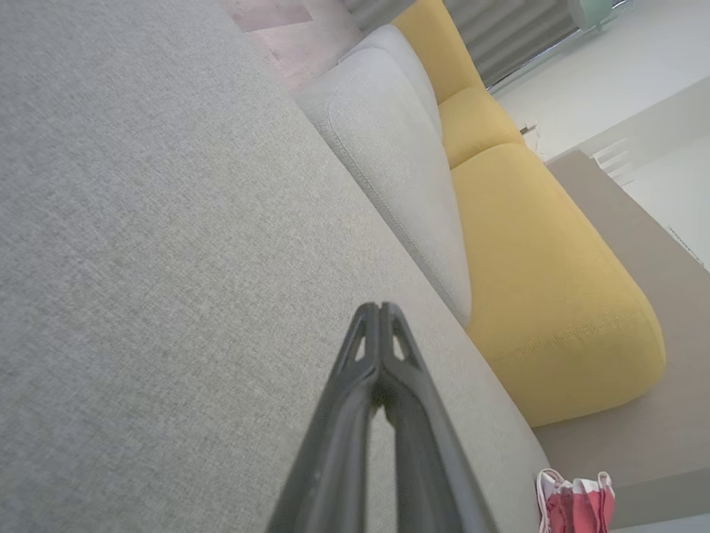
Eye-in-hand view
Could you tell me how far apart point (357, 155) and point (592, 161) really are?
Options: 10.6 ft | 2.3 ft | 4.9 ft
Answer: 4.9 ft
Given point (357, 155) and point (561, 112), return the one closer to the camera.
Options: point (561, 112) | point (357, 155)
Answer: point (357, 155)
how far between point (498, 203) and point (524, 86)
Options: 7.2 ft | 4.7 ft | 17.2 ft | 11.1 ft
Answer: 7.2 ft
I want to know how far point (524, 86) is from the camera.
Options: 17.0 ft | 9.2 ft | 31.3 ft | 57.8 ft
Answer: 9.2 ft
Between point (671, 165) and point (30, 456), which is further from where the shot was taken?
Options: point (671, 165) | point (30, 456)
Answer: point (671, 165)
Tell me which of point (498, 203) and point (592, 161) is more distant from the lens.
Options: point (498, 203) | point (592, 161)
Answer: point (592, 161)
